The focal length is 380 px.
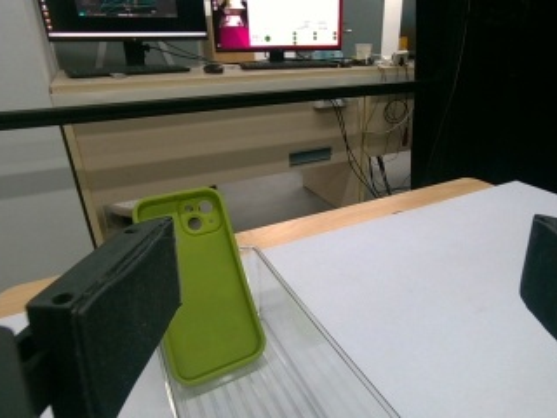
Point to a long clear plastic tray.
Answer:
(305, 366)

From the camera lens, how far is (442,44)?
1369mm

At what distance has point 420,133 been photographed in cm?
153.9

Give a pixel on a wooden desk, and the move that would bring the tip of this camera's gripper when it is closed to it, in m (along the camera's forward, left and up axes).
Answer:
(227,131), offset (1.391, 0.216, 0.311)

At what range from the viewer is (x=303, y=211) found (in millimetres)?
2046

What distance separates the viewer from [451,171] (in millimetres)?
1563

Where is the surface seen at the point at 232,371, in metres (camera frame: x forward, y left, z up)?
(0.307, 0.036, -0.131)

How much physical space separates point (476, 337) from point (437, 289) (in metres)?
0.071

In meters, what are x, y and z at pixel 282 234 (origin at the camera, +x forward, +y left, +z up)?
(0.563, -0.008, -0.037)

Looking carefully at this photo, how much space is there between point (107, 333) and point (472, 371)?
312 millimetres

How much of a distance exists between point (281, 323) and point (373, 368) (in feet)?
0.276

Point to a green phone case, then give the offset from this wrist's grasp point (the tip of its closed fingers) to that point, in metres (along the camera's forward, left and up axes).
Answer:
(204, 283), offset (0.208, 0.080, -0.054)

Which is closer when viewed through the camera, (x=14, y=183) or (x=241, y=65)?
(x=14, y=183)

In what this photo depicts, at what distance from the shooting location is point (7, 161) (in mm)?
1222

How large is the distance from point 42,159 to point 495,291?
1.335 metres

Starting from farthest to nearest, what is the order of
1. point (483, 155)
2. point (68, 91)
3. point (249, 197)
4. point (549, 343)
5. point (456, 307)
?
point (249, 197) > point (483, 155) > point (68, 91) > point (456, 307) > point (549, 343)

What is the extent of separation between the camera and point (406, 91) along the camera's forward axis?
4.526 ft

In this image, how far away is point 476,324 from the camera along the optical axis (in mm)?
338

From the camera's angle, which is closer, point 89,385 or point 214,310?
point 89,385

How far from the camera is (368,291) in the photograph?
394 mm
